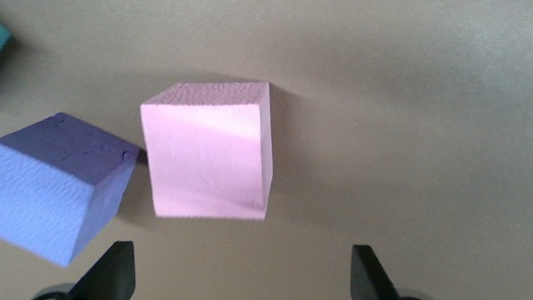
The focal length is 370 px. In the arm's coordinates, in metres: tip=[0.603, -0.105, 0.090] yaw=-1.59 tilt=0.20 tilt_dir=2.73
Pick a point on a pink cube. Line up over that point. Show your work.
Pink cube: pixel (208, 149)
Going straight down, the gripper lands at: (252, 222)
Offset right in the picture ≈ -0.021 m
Offset up in the picture ≈ 0.042 m
Picture right, in the arm's axes = (cos(yaw), sin(yaw)) = (cos(-1.59), sin(-1.59)) = (-0.019, -1.000)
Picture up, in the arm's axes = (-sin(yaw), cos(yaw)) = (1.000, -0.019)
Move = offset right × picture right + offset up × picture up = -0.021 × (-0.019, -1.000) + 0.042 × (1.000, -0.019) = (0.042, 0.020) m
Target = tip + move = (0.603, -0.105) + (0.042, 0.020) = (0.645, -0.085) m
Distance to move = √(0.042² + 0.020²) = 0.047 m
Lined up before the move (within 0.02 m)? 0.047 ≥ 0.02, so no
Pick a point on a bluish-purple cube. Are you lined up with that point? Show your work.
Bluish-purple cube: pixel (54, 187)
Going straight down, the gripper lands at: (252, 222)
Offset right in the picture ≈ -0.107 m
Offset up in the picture ≈ 0.019 m
Picture right, in the arm's axes = (cos(yaw), sin(yaw)) = (cos(-1.59), sin(-1.59)) = (-0.019, -1.000)
Picture up, in the arm's axes = (-sin(yaw), cos(yaw)) = (1.000, -0.019)
Move = offset right × picture right + offset up × picture up = -0.107 × (-0.019, -1.000) + 0.019 × (1.000, -0.019) = (0.021, 0.107) m
Target = tip + move = (0.603, -0.105) + (0.021, 0.107) = (0.624, 0.002) m
Distance to move = √(0.021² + 0.107²) = 0.109 m
Lined up (within 0.02 m)? 0.109 ≥ 0.02, so no
